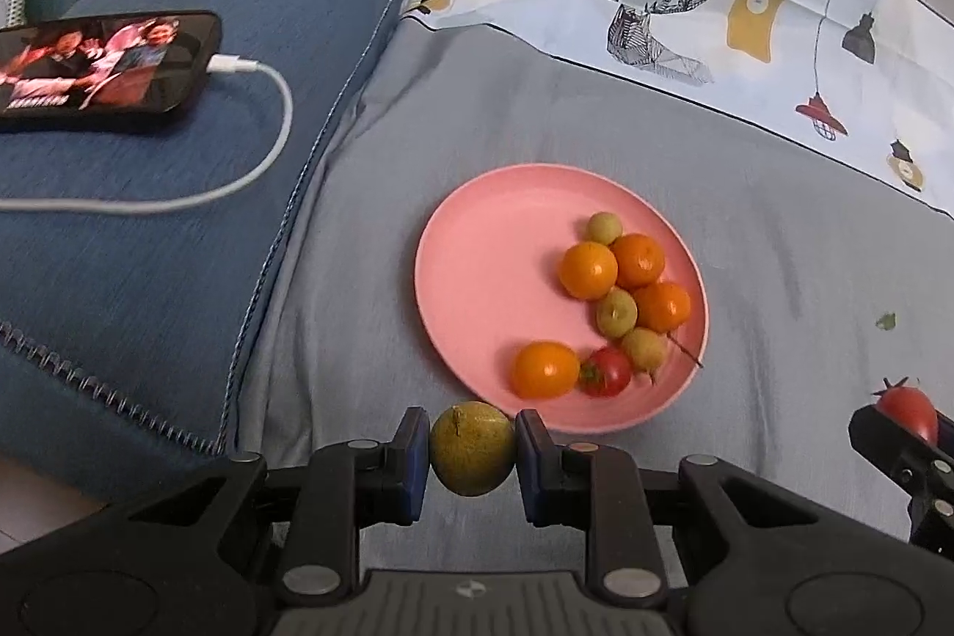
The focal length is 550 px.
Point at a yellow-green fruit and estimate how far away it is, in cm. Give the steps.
Location: (471, 442)
Endpoints: (472, 402), (472, 496)
Size in the image = 496 - 402 = 94 px
Physical size ≈ 2.2 cm
Distance from the camera = focal length * physical size / size in the image = 550 * 2.2 / 94 = 12.9 cm
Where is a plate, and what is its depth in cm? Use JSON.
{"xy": [491, 247], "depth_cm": 37.4}
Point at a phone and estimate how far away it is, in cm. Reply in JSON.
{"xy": [112, 72], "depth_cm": 19.9}
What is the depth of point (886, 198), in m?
0.487
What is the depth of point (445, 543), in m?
0.280
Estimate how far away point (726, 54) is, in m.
0.553
